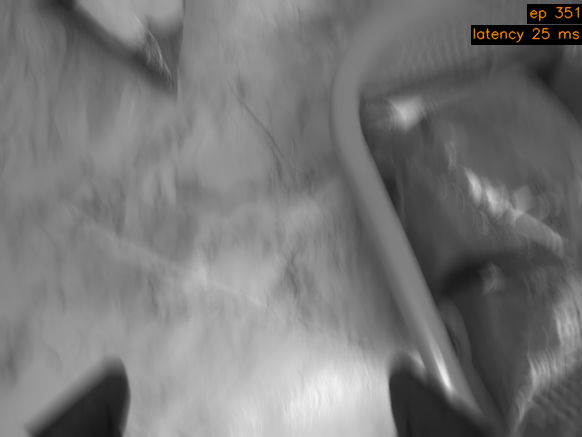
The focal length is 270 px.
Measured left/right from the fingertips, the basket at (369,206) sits 0.056 m to the right.
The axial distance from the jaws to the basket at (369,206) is 0.062 m.
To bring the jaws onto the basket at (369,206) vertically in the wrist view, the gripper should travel 0.034 m up.
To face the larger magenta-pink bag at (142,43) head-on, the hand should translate 0.081 m to the left and 0.108 m up.
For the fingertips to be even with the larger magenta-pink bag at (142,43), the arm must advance 0.164 m.
